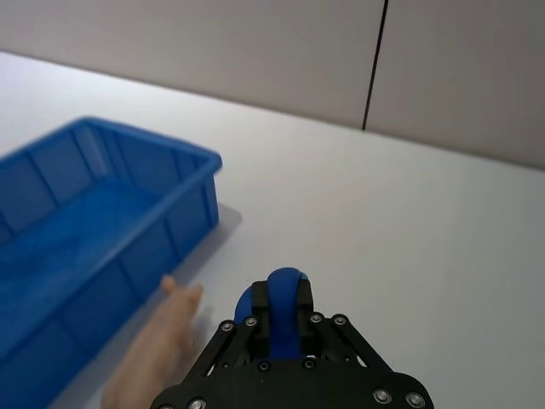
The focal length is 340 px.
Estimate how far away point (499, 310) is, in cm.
25.1
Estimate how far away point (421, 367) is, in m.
0.221
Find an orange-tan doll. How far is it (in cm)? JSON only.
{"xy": [157, 351], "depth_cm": 18.4}
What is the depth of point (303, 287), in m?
0.162
